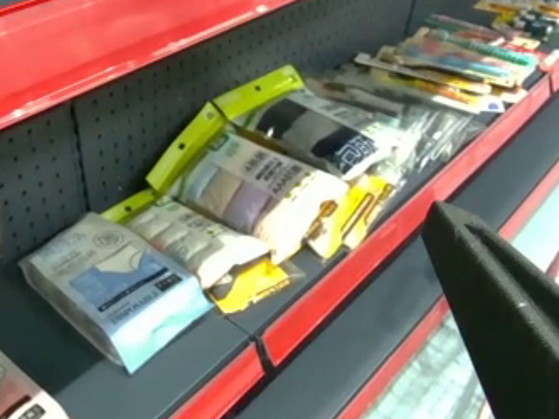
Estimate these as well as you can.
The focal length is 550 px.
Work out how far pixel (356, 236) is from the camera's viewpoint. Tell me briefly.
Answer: Pixel (356, 236) has a depth from the camera of 733 millimetres.
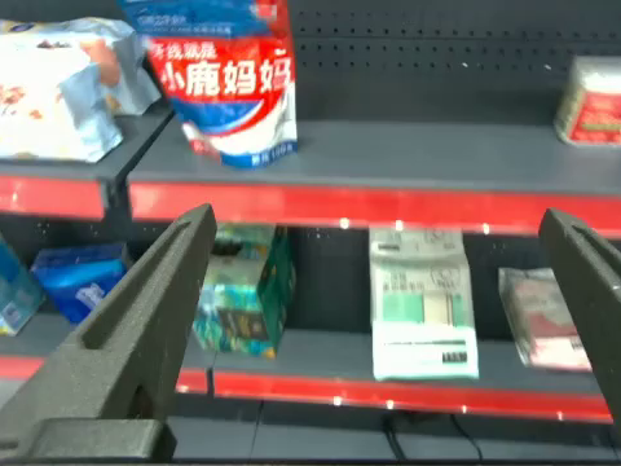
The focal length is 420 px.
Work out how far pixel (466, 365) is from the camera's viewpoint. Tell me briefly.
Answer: Pixel (466, 365) has a depth from the camera of 687 millimetres.
